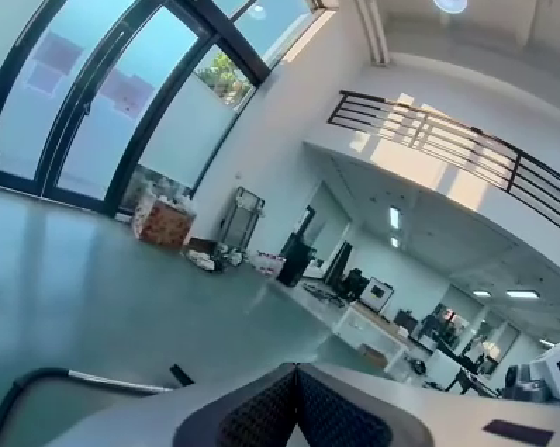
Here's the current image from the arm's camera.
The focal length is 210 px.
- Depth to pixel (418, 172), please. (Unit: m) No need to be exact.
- 2.5 m from the camera.
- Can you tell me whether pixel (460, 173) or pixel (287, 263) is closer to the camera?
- Pretty sure it's pixel (460, 173).
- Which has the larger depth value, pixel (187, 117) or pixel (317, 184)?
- Pixel (317, 184) is further away.
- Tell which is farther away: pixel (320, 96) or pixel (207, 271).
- Looks like pixel (320, 96).
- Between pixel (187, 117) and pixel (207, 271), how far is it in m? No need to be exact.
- 1.9 m or so.
